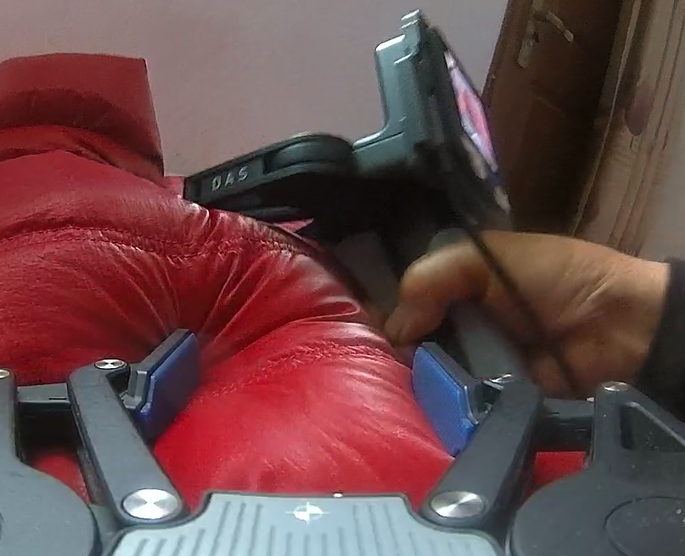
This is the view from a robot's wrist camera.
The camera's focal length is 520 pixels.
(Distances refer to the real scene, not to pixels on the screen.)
Operator: Determine the distance from pixel 558,121 to pixel 549,193.
Robot: Around 149 mm.
Operator: From the camera's point of view, which is nearer: pixel 510,491 or pixel 606,174?
Robot: Pixel 510,491.
Operator: How far do you reckon pixel 52,31 is from pixel 606,174?
Robot: Around 1067 mm.
